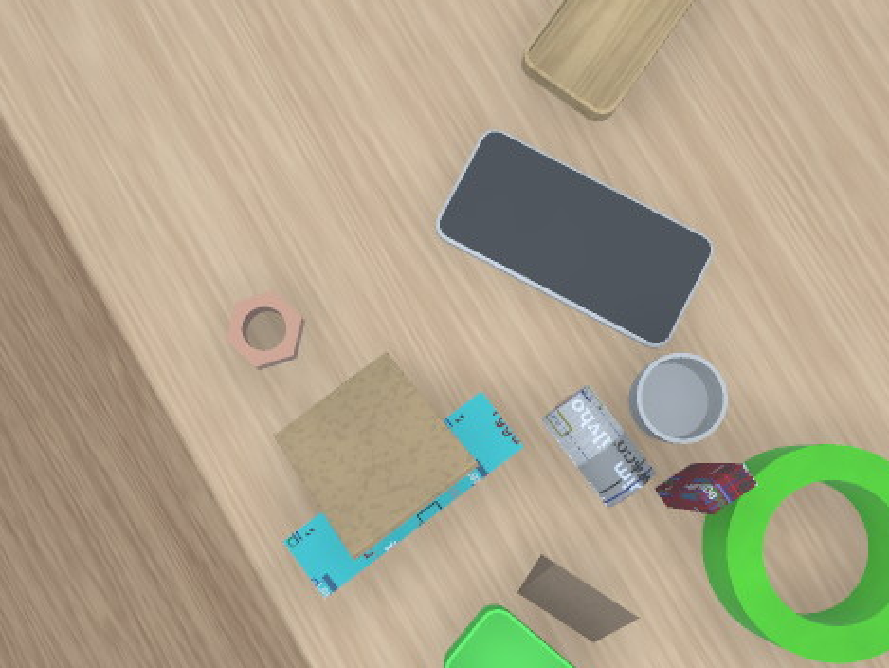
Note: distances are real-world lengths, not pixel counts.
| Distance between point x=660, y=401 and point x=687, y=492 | 8.3 centimetres |
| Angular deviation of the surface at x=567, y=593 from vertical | 24° |
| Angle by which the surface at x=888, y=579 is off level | 90° |
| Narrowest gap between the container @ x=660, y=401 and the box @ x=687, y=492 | 1.3 centimetres |
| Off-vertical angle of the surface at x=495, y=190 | 90° |
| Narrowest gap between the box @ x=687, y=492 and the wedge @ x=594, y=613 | 6.1 centimetres |
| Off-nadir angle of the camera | 7° |
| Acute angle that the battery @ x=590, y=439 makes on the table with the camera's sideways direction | 53° |
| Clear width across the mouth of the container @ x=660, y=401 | 4.5 centimetres |
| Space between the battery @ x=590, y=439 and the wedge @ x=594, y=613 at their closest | 4.2 centimetres |
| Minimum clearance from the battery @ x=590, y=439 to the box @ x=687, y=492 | 0.9 centimetres |
